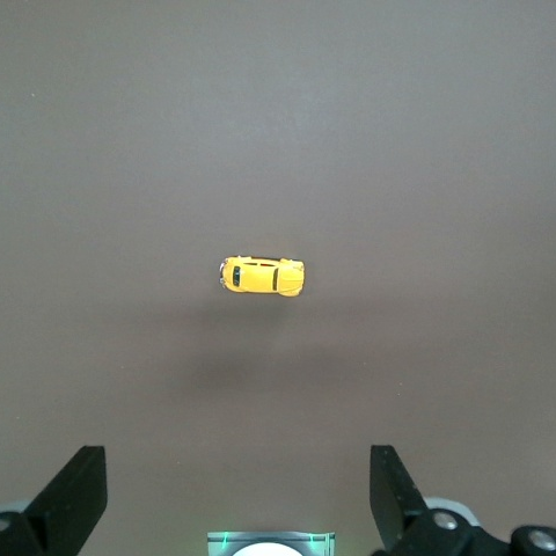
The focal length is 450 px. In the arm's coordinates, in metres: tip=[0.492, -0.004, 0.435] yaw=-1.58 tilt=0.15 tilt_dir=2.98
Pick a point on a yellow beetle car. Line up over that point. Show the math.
Yellow beetle car: pixel (244, 275)
Where the gripper would land: (267, 252)
Error right in the picture ≈ -0.028 m
Error up in the picture ≈ -0.022 m
Picture right, in the arm's axes = (cos(yaw), sin(yaw)) = (cos(-1.58), sin(-1.58)) = (-0.009, -1.000)
Picture up, in the arm's axes = (-sin(yaw), cos(yaw)) = (1.000, -0.009)
Move = error right × picture right + error up × picture up = -0.028 × (-0.009, -1.000) + (-0.022) × (1.000, -0.009) = (-0.022, 0.028) m
New position = tip + move = (0.492, -0.004) + (-0.022, 0.028) = (0.470, 0.024) m
Length of the move = √((-0.022)² + 0.028²) = 0.036 m
Lined up to begin with (within 0.02 m)? 0.036 ≥ 0.02, so no
